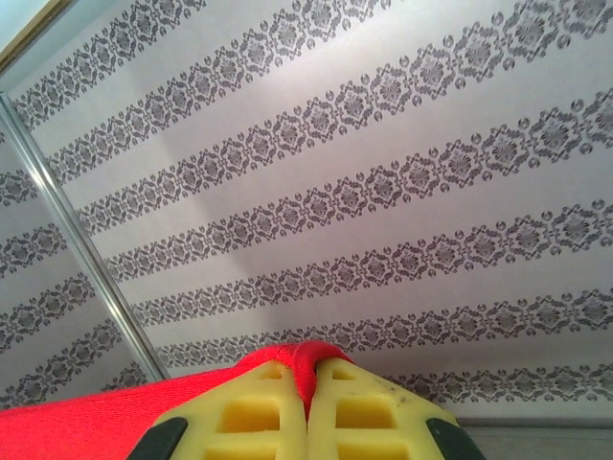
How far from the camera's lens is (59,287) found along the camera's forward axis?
0.87 metres

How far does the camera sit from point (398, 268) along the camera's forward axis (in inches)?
25.46

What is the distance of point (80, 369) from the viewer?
2.854 ft

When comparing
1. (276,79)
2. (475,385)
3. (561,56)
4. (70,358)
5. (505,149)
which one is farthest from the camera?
(70,358)

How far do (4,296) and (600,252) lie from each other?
107.2cm

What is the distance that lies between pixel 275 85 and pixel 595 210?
1.626 ft

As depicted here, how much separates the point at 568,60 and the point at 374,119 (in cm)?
24.8

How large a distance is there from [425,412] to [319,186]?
1.939 feet

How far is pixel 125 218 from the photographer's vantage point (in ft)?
2.81

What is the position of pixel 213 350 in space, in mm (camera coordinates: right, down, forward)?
(-229, 284, 919)

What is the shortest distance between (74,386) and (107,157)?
524 millimetres

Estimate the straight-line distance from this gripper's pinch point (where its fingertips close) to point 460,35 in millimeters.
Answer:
527

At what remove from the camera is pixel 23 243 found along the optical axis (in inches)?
32.54

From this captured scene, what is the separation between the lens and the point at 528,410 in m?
0.65

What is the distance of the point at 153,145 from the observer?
74.4 cm

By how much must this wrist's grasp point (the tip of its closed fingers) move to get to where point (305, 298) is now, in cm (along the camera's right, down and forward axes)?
(-0.4, 9.3, 65.7)

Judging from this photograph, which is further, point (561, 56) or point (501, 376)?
point (501, 376)

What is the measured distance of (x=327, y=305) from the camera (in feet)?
2.41

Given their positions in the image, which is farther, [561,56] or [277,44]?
[277,44]

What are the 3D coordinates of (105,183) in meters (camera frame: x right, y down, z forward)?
(-0.447, -0.113, 0.833)

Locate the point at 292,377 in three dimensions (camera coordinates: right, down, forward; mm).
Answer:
(-3, 30, 79)

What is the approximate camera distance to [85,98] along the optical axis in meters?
0.76

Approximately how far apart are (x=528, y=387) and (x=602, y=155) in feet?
1.30

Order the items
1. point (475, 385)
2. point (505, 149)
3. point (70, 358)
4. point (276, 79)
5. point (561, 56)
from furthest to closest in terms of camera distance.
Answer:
point (70, 358) → point (475, 385) → point (276, 79) → point (505, 149) → point (561, 56)

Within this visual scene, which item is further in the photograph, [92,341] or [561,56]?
[92,341]

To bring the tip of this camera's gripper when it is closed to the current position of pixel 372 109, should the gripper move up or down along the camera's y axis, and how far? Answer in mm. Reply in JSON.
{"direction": "up", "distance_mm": 221}

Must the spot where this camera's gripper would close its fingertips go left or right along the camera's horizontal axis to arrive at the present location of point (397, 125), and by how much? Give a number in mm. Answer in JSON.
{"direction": "right", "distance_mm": 135}
